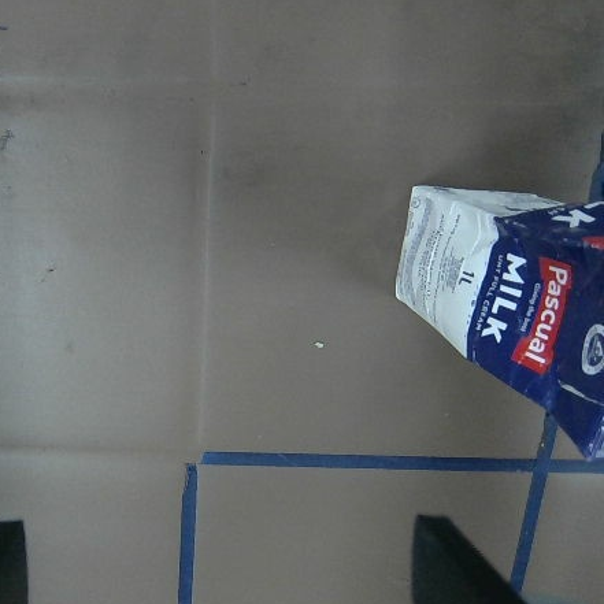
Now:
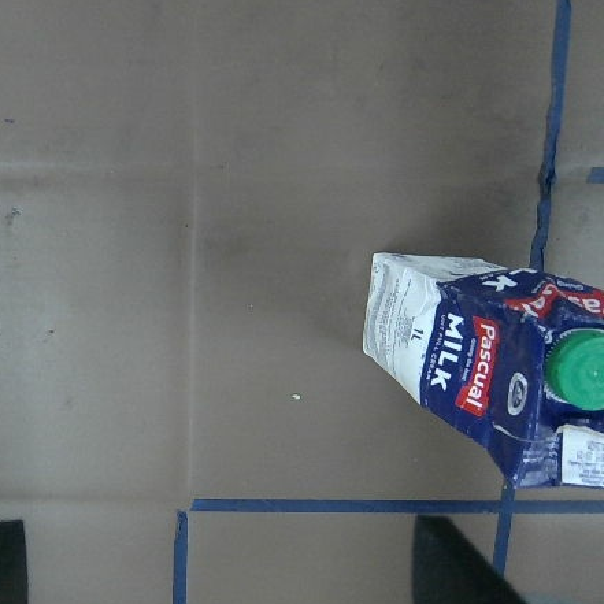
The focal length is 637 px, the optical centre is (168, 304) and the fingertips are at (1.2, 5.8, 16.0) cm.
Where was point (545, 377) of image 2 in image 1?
out of view
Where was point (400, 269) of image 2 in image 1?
[447, 203]
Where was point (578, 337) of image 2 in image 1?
out of view
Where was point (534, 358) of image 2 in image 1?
out of view
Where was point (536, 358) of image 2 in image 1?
out of view
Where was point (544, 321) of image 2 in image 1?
out of view
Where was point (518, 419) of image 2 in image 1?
[596, 379]
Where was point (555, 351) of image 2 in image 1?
out of view
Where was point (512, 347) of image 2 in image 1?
[592, 293]
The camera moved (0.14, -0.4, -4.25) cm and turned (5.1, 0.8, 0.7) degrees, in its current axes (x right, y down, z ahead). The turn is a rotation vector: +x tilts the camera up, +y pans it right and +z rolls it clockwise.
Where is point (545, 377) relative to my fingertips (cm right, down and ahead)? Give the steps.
Match in image 1: out of view, so can't triangulate
Depth ≈ 25.8 cm
Right of the camera = (x − centre x) × depth ÷ focal length = (545 − 168) × 25.8 ÷ 637 = 15.3 cm
Down from the camera = (y − centre y) × depth ÷ focal length = (377 − 304) × 25.8 ÷ 637 = 3.0 cm
Offset = (right, down, depth) − fingertips = (15.3, 3.0, 25.8) − (1.2, 5.8, 16.0) = (14.1, -2.8, 9.8) cm
Is that point where the fingertips would close? no
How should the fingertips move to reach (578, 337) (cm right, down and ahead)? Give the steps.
Match in image 1: out of view, so can't triangulate
Depth ≈ 25.1 cm
Right of the camera = (x − centre x) × depth ÷ focal length = (578 − 168) × 25.1 ÷ 637 = 16.2 cm
Down from the camera = (y − centre y) × depth ÷ focal length = (337 − 304) × 25.1 ÷ 637 = 1.3 cm
Offset = (right, down, depth) − fingertips = (16.2, 1.3, 25.1) − (1.2, 5.8, 16.0) = (15.0, -4.5, 9.1) cm
Is that point where the fingertips would close? no
